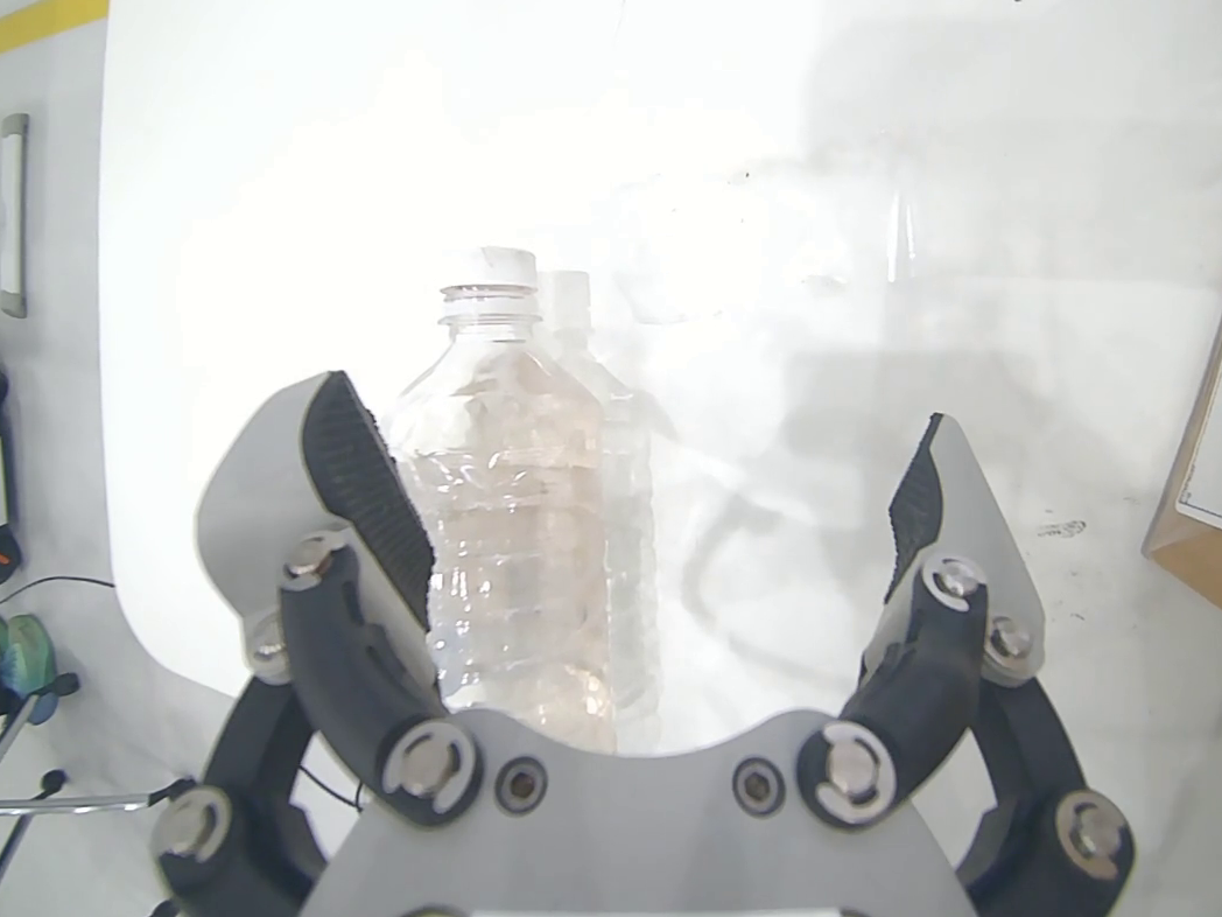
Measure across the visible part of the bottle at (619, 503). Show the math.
Actual size ≈ 16.5 cm
Endpoints: (578, 272), (656, 712)
Size in the image = √((656 − 578)² + (712 − 272)²) = 447 px
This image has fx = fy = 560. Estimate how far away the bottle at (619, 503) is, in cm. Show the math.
Depth = focal length × actual size / size in the image = 560 × 16.5 / 447 = 20.7 cm
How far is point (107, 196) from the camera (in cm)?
26.4
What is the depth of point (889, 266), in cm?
17.0
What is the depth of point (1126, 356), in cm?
15.4
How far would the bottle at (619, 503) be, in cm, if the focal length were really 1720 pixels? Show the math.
Depth = focal length × actual size / size in the image = 1720 × 16.5 / 447 = 63.5 cm
